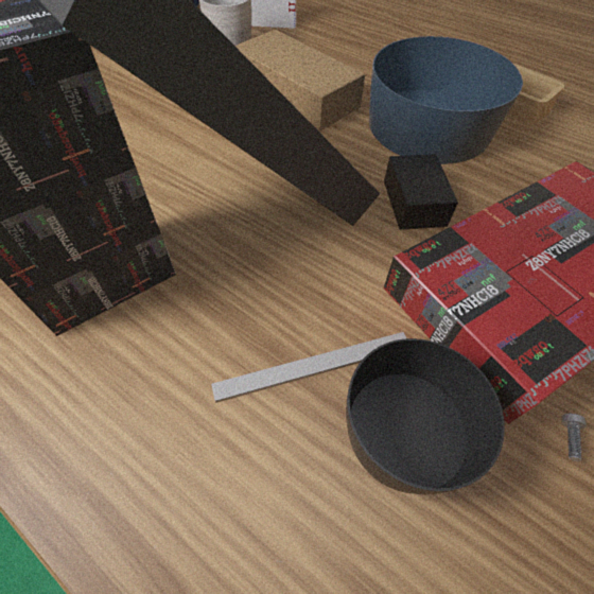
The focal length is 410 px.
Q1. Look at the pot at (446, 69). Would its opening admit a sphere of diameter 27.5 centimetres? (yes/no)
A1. No

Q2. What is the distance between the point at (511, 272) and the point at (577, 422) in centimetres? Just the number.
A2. 9.2

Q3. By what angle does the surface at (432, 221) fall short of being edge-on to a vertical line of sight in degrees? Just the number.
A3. 0

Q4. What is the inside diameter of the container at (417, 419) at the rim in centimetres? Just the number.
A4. 7.4

